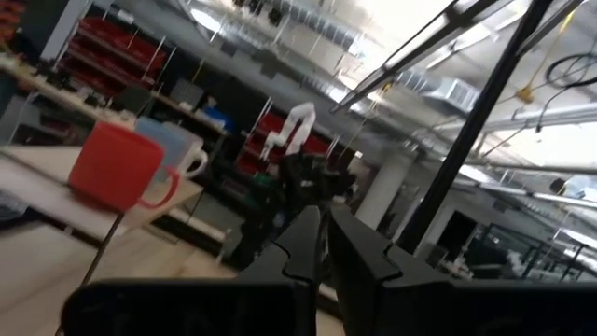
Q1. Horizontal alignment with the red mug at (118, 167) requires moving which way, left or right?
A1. It's left for the red mug at (118, 167).

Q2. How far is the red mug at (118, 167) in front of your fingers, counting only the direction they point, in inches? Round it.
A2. 9 in from the fingertips.

